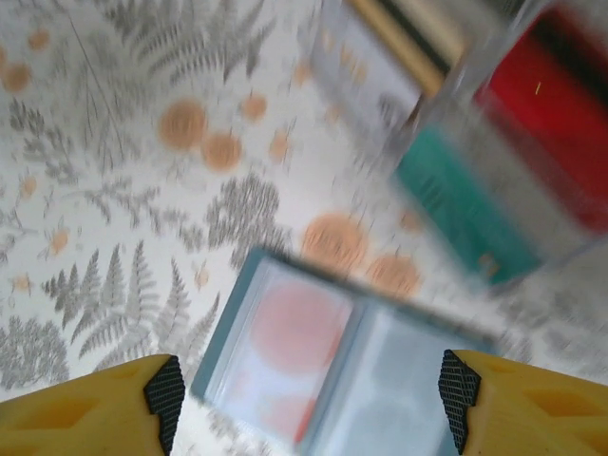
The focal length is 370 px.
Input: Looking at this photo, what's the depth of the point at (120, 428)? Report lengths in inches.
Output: 2.5 in
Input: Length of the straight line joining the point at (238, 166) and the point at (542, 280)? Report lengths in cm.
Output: 20.4 cm
